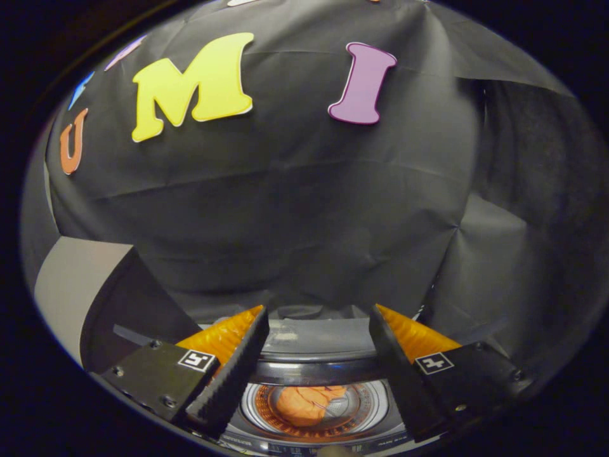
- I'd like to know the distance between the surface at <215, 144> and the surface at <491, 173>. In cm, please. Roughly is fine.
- 72 cm
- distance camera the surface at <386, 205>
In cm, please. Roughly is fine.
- 52 cm
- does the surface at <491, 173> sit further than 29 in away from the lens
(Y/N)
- N
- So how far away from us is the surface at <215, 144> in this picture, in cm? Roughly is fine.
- 40 cm
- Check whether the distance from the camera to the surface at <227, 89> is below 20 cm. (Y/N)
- N
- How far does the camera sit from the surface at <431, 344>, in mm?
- 77 mm
